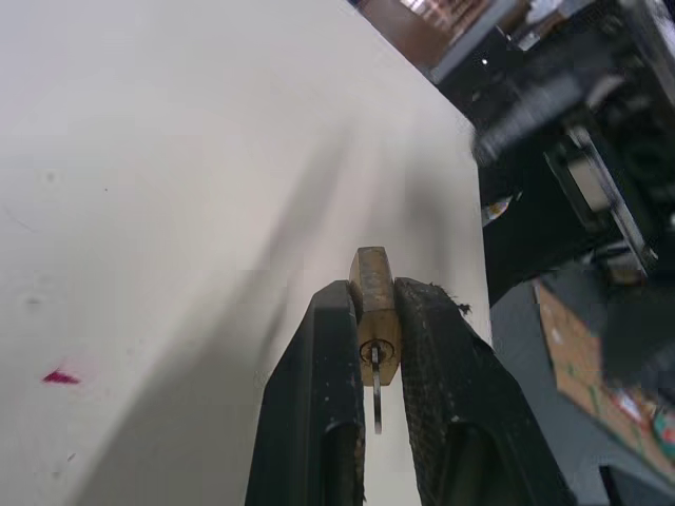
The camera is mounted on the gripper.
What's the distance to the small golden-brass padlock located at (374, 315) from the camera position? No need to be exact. 9 cm
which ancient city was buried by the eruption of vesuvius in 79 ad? pompeii was buried by that eruption, along with nearby herculaneum.
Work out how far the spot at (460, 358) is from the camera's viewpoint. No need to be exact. 7 cm
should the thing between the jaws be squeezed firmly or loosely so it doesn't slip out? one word firmly
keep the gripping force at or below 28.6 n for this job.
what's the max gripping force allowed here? 28.6 n
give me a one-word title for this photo grip
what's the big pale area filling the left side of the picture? it's a white, slightly marked flat surface, like a tabletop.
